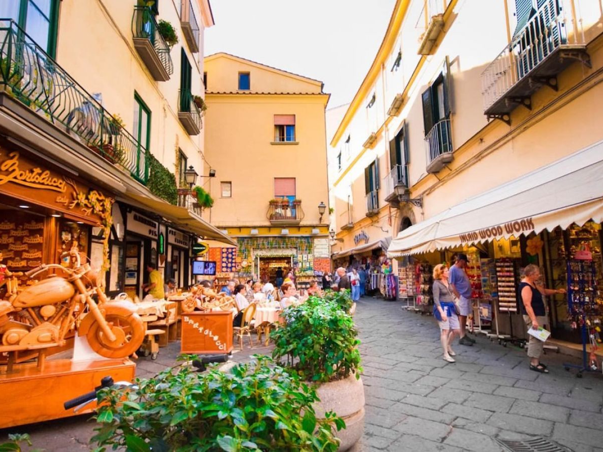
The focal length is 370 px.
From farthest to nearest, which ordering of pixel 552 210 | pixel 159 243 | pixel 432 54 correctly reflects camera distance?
pixel 432 54
pixel 159 243
pixel 552 210

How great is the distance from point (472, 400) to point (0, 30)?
21.9 ft

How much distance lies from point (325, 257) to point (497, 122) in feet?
35.6

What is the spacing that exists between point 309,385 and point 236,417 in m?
1.74

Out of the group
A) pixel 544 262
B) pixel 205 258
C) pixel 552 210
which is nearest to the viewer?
pixel 552 210

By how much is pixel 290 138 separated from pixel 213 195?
4953 millimetres

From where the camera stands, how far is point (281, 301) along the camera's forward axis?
8933 millimetres

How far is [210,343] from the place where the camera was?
5.81 metres

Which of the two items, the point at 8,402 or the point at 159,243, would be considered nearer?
the point at 8,402

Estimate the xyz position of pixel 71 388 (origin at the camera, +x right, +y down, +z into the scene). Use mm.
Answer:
(-2075, 1471, 3280)

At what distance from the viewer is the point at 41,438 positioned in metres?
3.05

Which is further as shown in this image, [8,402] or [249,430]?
[8,402]

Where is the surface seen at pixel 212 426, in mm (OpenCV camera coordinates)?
(-290, 655, 1191)

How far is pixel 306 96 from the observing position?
754 inches

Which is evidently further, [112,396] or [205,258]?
[205,258]

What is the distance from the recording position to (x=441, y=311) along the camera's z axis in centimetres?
576

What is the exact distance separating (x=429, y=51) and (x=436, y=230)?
665cm

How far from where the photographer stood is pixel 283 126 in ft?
62.8

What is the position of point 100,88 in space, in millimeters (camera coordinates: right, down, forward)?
(-3686, -2523, 6677)

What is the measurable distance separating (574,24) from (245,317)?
293 inches

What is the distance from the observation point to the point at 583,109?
5.75 meters

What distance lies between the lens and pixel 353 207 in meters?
23.4

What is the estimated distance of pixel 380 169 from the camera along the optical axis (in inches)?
686
